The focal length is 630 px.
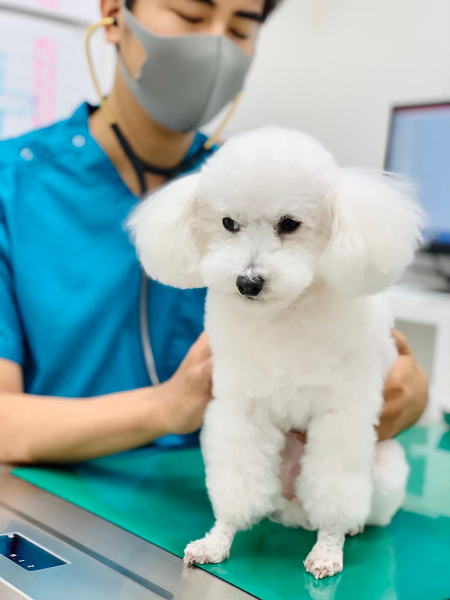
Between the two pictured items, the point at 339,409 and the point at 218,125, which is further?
the point at 218,125

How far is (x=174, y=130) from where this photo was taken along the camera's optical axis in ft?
3.78

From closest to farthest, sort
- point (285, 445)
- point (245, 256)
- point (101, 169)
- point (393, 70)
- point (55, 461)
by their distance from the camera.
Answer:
1. point (245, 256)
2. point (285, 445)
3. point (55, 461)
4. point (101, 169)
5. point (393, 70)

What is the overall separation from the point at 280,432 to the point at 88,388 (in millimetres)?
525

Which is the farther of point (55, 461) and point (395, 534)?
point (55, 461)

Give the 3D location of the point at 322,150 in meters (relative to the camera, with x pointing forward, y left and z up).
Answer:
(0.65, -0.10, 0.15)

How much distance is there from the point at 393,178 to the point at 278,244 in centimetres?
19

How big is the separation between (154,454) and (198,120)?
0.59 meters

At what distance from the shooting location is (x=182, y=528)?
75cm

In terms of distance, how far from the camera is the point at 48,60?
175cm

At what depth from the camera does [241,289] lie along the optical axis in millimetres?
593

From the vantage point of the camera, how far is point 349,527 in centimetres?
68

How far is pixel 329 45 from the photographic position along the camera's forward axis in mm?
2297

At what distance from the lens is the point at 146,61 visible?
1051 millimetres

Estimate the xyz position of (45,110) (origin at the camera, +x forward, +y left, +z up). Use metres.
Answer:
(1.79, 0.51, 0.54)

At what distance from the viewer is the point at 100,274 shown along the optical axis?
3.65 feet

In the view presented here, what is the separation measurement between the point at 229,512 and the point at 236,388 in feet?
0.44

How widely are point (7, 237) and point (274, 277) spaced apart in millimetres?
645

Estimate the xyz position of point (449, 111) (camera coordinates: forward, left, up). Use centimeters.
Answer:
(171, -61, 51)

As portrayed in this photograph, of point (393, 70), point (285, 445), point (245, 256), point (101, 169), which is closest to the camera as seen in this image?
point (245, 256)

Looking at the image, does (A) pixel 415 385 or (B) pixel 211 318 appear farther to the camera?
(A) pixel 415 385

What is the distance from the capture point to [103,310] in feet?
3.66

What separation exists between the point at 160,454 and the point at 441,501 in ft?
1.44
